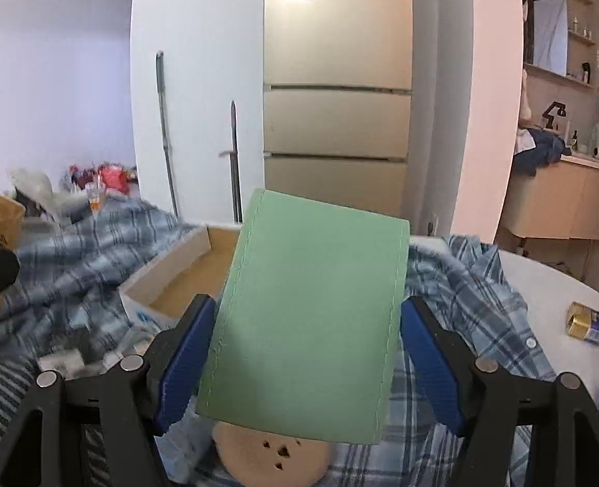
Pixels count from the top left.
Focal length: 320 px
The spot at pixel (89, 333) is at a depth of 27 cm.
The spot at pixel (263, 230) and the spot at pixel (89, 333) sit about 27 cm from each other.
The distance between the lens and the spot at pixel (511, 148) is 106 cm.
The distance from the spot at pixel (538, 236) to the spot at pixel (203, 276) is 153 cm.
